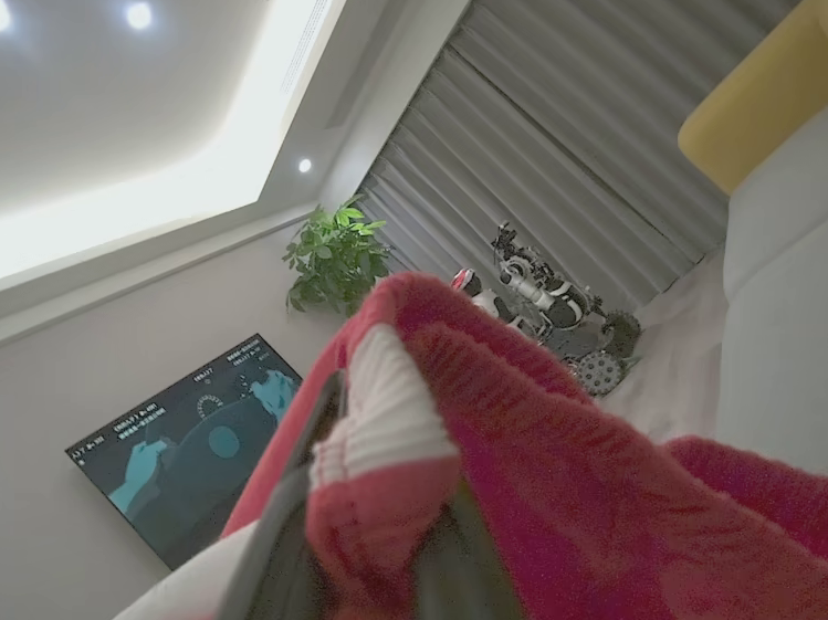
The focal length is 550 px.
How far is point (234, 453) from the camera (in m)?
2.637
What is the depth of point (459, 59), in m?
3.334
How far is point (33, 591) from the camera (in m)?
1.968
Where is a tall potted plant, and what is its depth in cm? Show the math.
Pixel: (336, 254)
Endpoints: (284, 260), (387, 252)
Size in pixels = √((387 − 284)² + (260 − 252)²) = 103 px
Real size ≈ 68.8 cm
Distance from the camera = focal length × real size / size in pixels = 550 × 68.8 / 103 = 367.4 cm
